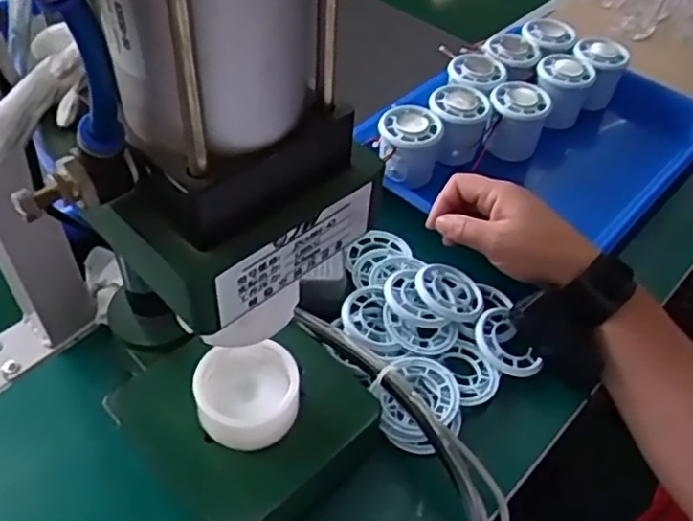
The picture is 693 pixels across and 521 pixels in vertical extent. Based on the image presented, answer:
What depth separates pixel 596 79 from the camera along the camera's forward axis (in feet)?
2.370

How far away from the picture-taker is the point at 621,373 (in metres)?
0.478

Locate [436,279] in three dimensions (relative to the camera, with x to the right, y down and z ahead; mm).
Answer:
(72, 15, 534)

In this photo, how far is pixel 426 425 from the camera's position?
439mm

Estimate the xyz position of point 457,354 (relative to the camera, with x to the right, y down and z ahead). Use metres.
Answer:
(0.083, 0.071, 0.504)

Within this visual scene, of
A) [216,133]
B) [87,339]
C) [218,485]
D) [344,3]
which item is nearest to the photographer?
[216,133]

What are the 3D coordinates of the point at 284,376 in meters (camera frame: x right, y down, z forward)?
(-0.038, 0.072, 0.416)

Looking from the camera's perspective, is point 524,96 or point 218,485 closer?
point 218,485

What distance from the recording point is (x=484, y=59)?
2.319 feet

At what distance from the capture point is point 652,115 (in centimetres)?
75.4

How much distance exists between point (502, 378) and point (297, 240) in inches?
11.36

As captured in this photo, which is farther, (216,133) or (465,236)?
(465,236)

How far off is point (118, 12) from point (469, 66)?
0.553m

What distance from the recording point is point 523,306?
0.481 meters

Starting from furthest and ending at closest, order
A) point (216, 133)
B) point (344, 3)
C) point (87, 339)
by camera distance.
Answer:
point (344, 3) → point (87, 339) → point (216, 133)

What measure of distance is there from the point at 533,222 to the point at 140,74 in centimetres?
34.4

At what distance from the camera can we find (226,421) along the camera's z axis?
1.251 feet

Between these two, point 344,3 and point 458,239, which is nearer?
point 458,239

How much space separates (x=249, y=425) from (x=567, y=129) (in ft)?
1.701

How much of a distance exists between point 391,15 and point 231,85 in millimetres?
661

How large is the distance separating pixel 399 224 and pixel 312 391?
8.35 inches

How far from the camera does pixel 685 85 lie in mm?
955

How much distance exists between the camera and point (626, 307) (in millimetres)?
482
